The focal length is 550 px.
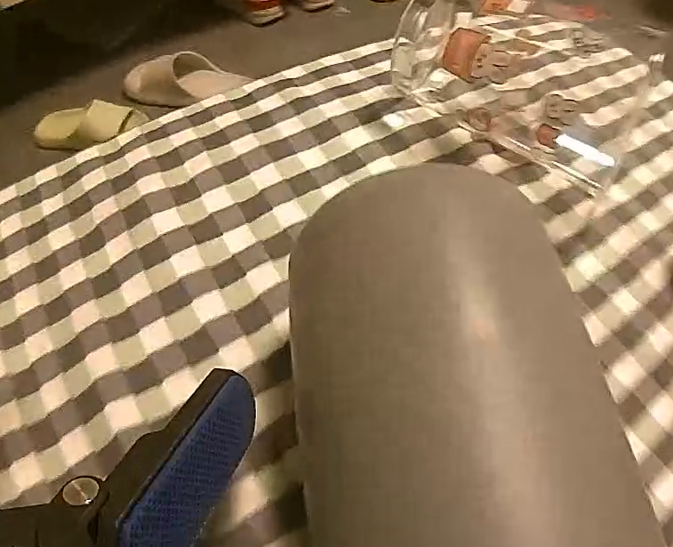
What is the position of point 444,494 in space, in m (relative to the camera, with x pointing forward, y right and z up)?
(0.077, 0.015, -0.034)

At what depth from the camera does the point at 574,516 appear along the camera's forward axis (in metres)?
0.073

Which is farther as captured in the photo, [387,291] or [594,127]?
[594,127]

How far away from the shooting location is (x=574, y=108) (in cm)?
16.4

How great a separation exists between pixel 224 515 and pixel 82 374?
0.060 m

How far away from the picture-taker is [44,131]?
920mm

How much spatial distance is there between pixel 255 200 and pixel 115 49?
44.21 inches

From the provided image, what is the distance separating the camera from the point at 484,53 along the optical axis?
0.567ft

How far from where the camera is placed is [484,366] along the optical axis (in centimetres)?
8.8

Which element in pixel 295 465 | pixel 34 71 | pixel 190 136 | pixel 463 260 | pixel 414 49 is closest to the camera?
pixel 463 260

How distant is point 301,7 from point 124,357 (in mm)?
1196

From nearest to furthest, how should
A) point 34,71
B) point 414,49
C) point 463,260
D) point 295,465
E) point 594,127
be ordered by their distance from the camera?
point 463,260
point 295,465
point 594,127
point 414,49
point 34,71

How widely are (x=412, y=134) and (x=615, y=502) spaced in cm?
16.5

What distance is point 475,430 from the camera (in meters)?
0.082

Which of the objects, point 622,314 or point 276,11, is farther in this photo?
point 276,11

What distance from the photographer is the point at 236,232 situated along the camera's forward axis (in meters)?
0.185

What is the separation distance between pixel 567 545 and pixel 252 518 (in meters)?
0.088

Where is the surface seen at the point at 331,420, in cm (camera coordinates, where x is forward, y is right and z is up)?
(9.8, -0.2, -2.6)

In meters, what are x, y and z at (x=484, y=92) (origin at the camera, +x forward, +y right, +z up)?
(0.177, 0.050, 0.063)

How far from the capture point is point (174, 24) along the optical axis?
3.748 feet

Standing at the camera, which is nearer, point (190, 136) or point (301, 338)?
point (301, 338)

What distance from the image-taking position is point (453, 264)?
0.101m

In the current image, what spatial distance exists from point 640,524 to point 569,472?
1.9 centimetres
